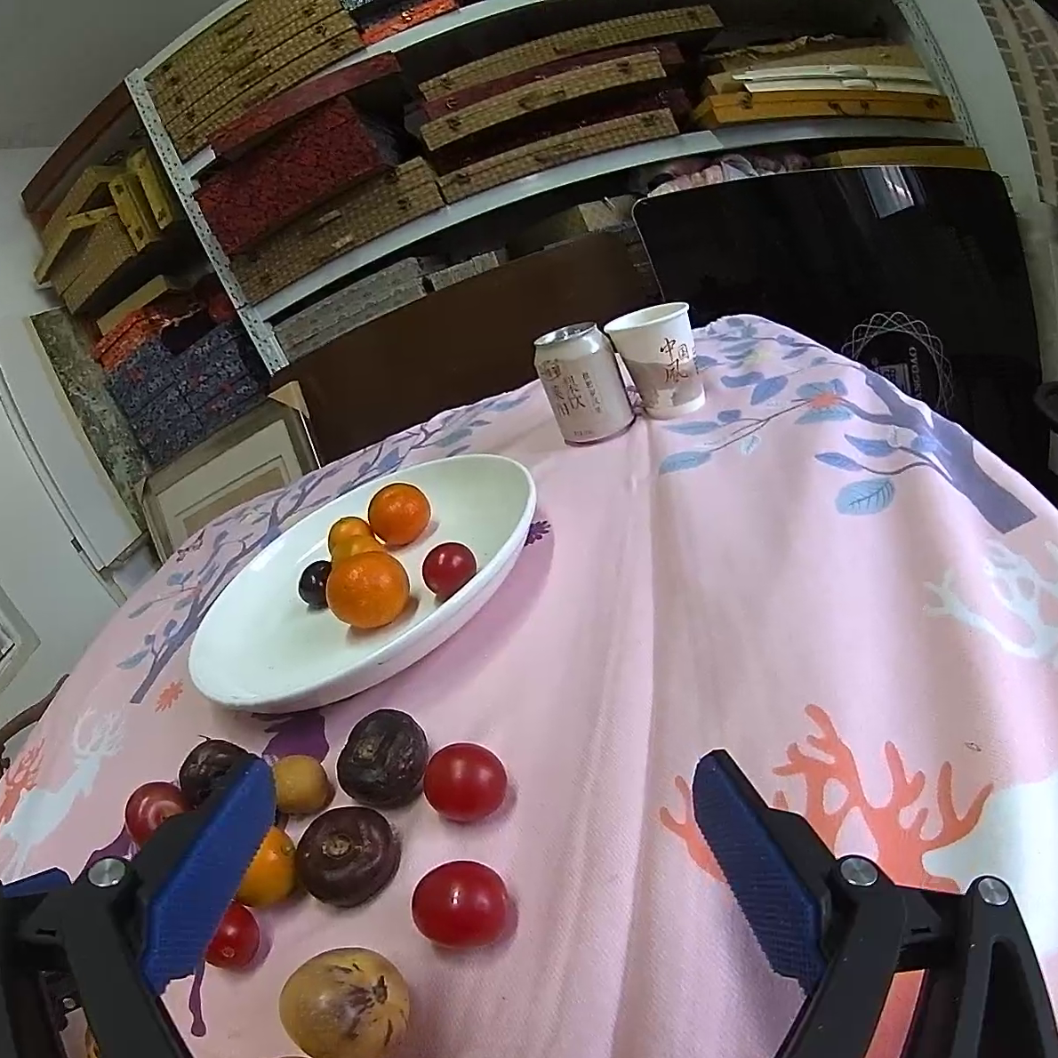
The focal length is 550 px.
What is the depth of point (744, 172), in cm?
80.0
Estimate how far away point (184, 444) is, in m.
1.420
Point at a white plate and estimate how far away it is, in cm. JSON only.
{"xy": [262, 652], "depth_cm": 34.8}
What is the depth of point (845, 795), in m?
0.134
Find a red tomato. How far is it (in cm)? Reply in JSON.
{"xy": [465, 780], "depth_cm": 18.6}
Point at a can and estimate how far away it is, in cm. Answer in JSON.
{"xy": [579, 371], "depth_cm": 38.7}
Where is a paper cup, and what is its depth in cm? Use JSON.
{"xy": [653, 339], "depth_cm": 36.4}
